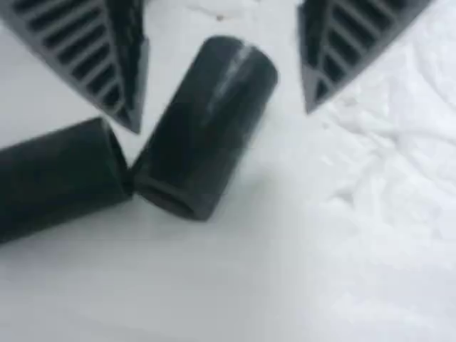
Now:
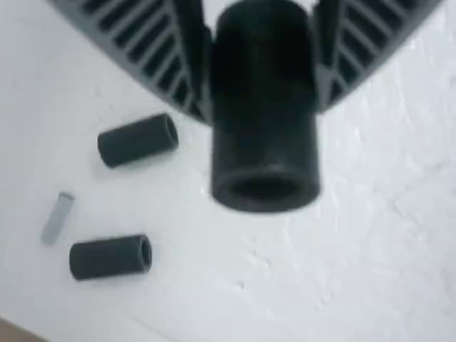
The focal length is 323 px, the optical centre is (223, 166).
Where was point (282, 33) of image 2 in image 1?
moved
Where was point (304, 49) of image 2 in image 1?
moved
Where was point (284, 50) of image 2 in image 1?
moved
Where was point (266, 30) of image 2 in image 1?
moved
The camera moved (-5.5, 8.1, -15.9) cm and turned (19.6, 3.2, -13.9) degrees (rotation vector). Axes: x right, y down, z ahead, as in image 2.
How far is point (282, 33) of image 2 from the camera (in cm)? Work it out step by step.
In image 1: it moved, so can't triangulate
Depth ≈ 11.5 cm
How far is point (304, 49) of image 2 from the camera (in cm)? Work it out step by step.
In image 1: it moved, so can't triangulate
Depth ≈ 11.6 cm
